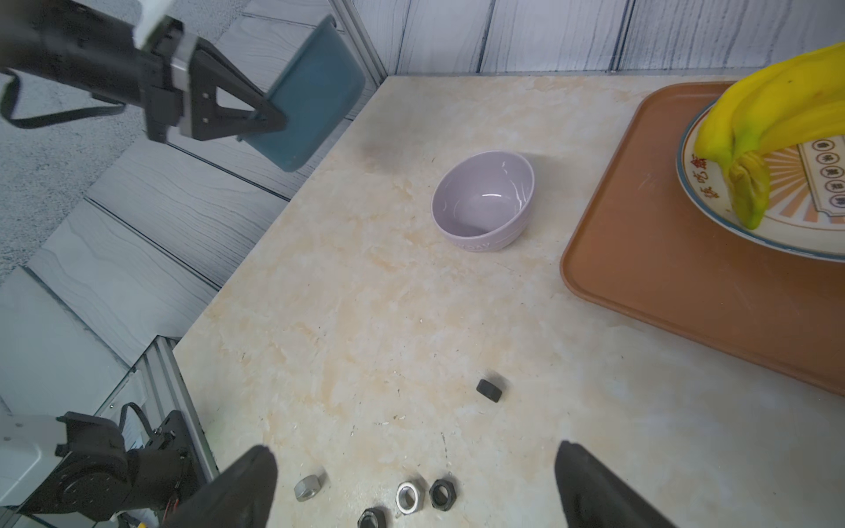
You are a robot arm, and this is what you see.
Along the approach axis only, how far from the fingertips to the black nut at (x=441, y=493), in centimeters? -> Still 9.8 cm.
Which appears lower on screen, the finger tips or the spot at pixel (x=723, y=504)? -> In the image, the spot at pixel (x=723, y=504) appears lower than the finger tips.
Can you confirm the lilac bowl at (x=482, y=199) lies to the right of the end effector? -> yes
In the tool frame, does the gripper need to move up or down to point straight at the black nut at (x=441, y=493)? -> Shift down.
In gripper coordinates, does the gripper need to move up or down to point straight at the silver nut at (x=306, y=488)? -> Move down.
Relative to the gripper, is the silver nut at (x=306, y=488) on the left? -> yes
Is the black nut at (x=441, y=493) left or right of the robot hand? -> Right!
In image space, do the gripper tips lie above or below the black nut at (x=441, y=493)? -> In the photo, the gripper tips are above the black nut at (x=441, y=493).
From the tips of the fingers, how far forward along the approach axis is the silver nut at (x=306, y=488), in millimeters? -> Around 124 mm to go.
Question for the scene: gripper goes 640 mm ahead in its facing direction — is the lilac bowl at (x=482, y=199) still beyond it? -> no
